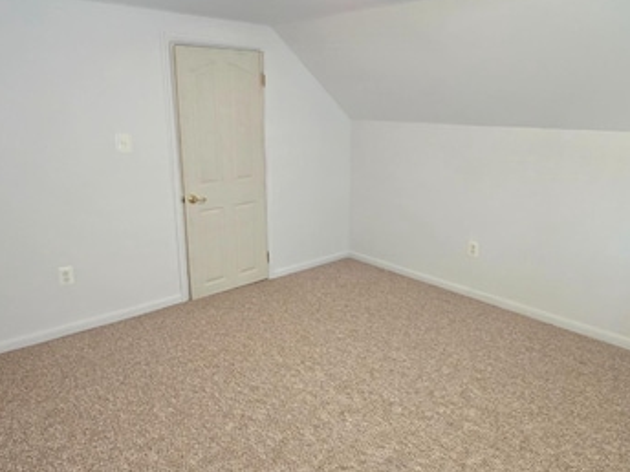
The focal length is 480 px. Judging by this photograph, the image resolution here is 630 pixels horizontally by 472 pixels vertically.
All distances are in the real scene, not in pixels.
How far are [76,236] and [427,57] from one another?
101 inches

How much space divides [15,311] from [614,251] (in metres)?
3.73

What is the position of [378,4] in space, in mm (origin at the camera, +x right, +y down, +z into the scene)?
(380, -1382, 2802)

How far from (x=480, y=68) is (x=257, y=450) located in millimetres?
2522

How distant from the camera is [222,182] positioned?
146 inches

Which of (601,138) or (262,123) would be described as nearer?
(601,138)

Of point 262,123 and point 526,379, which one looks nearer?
point 526,379

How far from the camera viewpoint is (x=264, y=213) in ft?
13.3

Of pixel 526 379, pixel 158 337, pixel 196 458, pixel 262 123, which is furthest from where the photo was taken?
pixel 262 123

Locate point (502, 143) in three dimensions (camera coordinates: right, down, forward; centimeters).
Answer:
(137, -68, 343)

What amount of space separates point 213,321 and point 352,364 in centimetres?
111

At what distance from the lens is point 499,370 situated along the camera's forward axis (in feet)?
9.05

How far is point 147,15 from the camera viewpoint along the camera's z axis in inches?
121

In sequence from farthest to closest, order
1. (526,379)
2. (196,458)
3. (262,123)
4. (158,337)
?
1. (262,123)
2. (158,337)
3. (526,379)
4. (196,458)

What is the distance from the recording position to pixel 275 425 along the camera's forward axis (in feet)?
7.58

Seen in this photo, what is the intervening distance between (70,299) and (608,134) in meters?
3.57

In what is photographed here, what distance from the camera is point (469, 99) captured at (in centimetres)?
332

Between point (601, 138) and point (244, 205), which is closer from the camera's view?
point (601, 138)

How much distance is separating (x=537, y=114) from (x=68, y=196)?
3.06 meters

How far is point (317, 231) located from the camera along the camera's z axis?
452cm

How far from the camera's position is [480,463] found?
2.06m

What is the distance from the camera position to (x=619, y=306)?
3002 millimetres

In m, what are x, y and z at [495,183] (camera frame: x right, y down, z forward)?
(1.35, -0.39, 3.53)
